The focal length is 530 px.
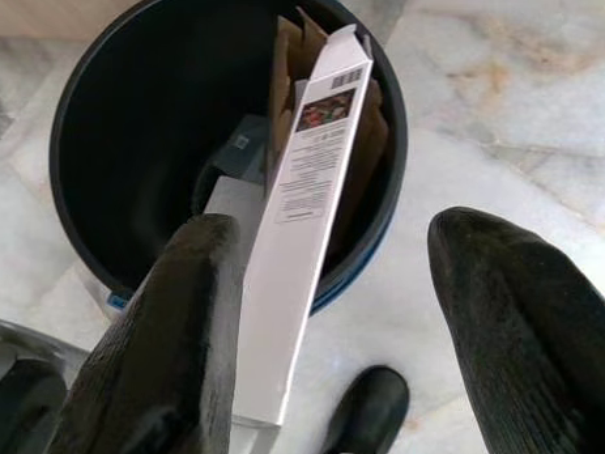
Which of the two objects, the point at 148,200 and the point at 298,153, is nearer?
the point at 298,153

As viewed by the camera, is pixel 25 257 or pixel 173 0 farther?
pixel 25 257

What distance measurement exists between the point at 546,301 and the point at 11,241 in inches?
31.04

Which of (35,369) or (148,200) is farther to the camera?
(148,200)

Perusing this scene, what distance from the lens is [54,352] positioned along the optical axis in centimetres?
36.1

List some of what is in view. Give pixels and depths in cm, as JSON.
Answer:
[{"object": "long white box", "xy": [303, 202], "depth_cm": 33.8}, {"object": "black bin", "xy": [102, 124], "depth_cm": 45.4}]

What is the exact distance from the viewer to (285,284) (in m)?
0.311

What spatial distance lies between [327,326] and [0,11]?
54.5 cm

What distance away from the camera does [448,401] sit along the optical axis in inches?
24.59

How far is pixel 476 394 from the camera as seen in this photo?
8.7 cm

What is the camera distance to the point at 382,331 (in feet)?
2.101

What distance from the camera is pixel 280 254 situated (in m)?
0.325

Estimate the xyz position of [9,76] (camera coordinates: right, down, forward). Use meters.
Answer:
(-0.442, -0.227, 0.755)

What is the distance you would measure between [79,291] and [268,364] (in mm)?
495

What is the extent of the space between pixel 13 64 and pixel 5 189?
0.631ft

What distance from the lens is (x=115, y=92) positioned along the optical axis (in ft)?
1.491

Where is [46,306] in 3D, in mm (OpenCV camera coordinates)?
(-346, 108, 697)

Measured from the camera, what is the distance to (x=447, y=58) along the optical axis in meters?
0.675
